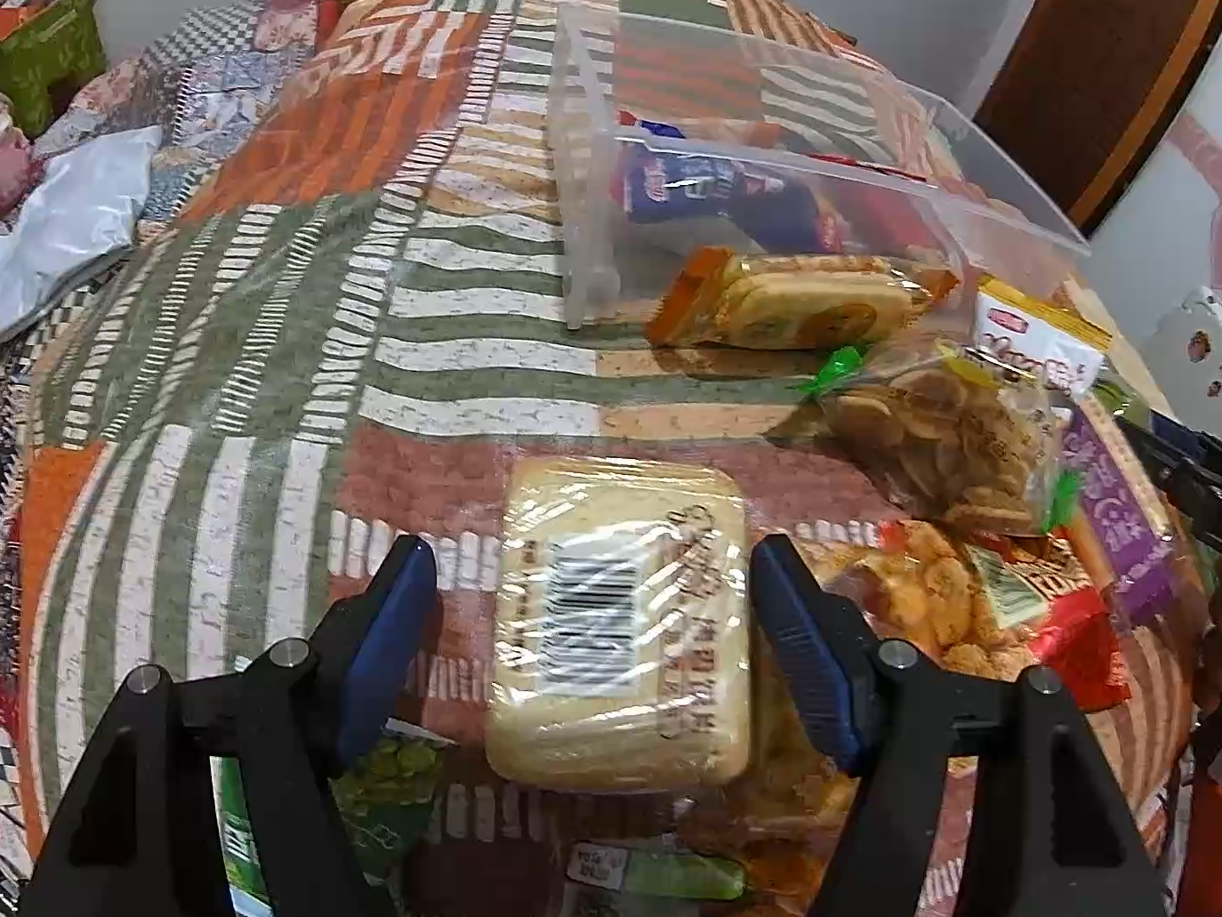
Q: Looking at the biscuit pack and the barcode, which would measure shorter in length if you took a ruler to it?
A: barcode
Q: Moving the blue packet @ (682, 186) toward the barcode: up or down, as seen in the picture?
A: down
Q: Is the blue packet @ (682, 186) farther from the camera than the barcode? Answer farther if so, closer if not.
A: farther
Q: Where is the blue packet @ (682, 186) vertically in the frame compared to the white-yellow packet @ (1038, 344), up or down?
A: up
